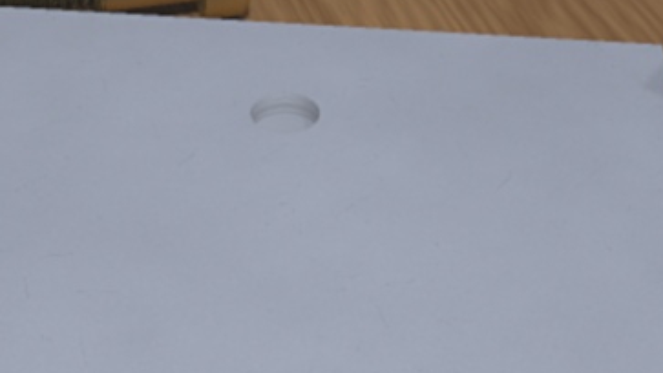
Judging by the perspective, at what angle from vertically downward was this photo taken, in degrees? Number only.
51
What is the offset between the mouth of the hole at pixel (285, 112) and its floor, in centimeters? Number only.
0.6
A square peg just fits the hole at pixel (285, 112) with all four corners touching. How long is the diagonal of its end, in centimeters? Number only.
1.6
